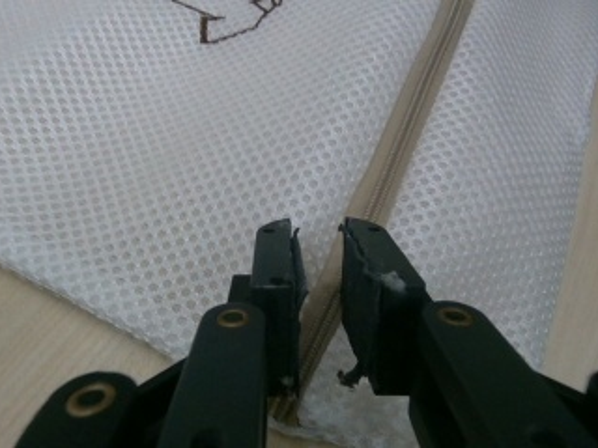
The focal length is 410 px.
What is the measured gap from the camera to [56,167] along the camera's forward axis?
5.11 inches

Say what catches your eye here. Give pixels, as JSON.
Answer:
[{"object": "zipper band", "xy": [413, 120]}]

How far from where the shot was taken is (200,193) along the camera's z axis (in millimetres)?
126

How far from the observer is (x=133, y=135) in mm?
145

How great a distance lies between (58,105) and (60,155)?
22 millimetres

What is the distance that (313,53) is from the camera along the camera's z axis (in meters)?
0.165

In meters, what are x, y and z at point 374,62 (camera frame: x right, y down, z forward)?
(0.029, -0.062, 0.155)

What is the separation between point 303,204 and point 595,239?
4.45 inches

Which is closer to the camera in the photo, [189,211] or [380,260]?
[380,260]

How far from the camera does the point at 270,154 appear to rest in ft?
0.446

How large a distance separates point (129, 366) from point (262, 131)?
8.7 centimetres

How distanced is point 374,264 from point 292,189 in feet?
0.163

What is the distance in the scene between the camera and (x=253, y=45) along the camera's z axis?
0.169 m

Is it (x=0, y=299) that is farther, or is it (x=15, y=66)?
(x=15, y=66)

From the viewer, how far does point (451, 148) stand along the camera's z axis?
13.4 cm

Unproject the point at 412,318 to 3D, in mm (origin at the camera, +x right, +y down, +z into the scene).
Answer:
(20, 17, 73)

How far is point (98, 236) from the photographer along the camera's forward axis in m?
0.115

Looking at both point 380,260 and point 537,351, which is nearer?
point 380,260
